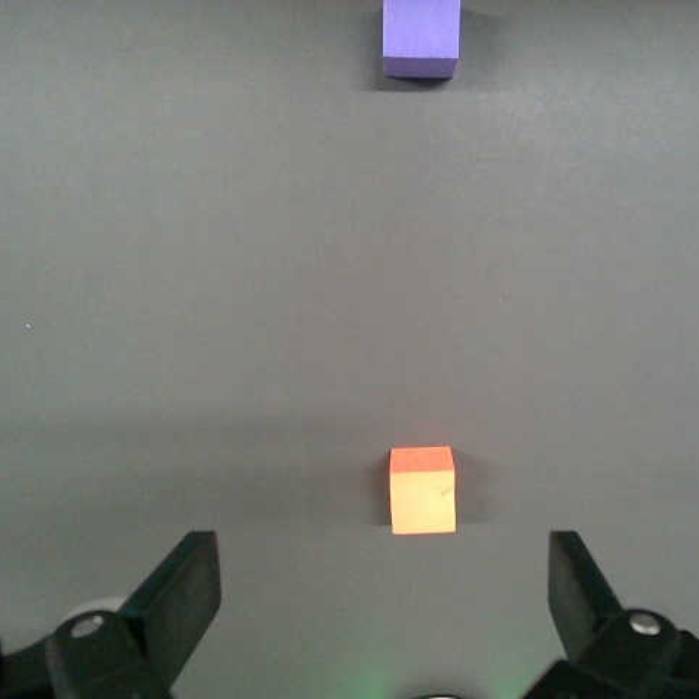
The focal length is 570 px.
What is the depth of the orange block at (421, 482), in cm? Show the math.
Real span ≈ 8.5 cm
Edges: (420, 446), (424, 533)
Apparent span = sqrt((424 - 420)^2 + (533 - 446)^2) = 87 px
Distance = focal length * real span / apparent span = 570 * 8.5 / 87 = 55.7 cm
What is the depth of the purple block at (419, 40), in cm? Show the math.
Real span ≈ 6.2 cm
Edges: (382, 40), (459, 40)
Apparent span = 459 - 382 = 77 px
Distance = focal length * real span / apparent span = 570 * 6.2 / 77 = 45.9 cm
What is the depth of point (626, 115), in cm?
51.5
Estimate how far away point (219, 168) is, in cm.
52.3
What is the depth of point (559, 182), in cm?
52.7
